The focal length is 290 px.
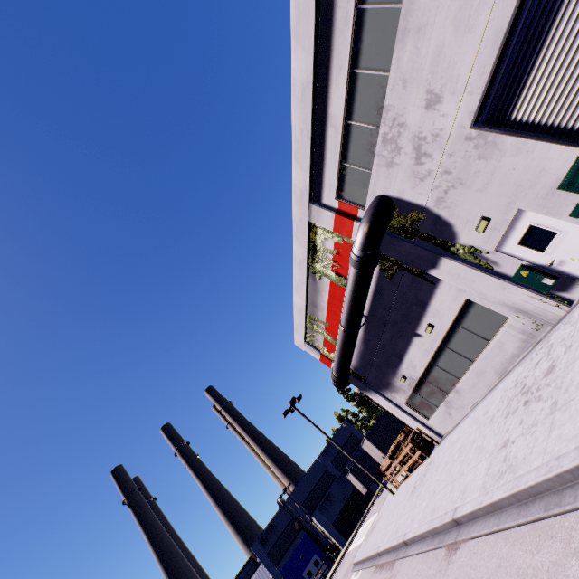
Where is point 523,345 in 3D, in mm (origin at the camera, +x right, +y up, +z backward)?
(8419, -2003, -10422)

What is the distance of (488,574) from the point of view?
5.22 metres

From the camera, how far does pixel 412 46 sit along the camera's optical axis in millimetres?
8016

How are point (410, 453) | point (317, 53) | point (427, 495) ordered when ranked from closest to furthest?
point (317, 53)
point (427, 495)
point (410, 453)

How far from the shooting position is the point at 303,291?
57.9ft

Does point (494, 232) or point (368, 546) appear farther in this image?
point (368, 546)

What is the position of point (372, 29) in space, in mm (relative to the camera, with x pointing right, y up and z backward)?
(2444, 7679, -8547)

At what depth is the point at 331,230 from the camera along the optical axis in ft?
44.1

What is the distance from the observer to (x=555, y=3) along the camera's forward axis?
20.5 ft

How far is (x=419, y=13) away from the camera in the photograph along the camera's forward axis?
24.8 feet

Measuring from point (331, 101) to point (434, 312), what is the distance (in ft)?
30.2

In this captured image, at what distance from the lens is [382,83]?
912 centimetres

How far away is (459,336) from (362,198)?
7.11 m

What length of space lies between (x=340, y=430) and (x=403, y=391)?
43.9m

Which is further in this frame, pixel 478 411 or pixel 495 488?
pixel 478 411

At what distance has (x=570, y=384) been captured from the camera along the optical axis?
573cm

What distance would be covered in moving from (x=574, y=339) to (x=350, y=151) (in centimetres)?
889

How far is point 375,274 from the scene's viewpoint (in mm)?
13344

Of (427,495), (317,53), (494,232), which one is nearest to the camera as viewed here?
(494,232)

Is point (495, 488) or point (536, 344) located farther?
point (536, 344)

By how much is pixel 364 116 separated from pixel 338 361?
1254cm

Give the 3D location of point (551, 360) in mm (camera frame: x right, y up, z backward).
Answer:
(6683, -1812, -7387)

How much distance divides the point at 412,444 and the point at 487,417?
8028 mm
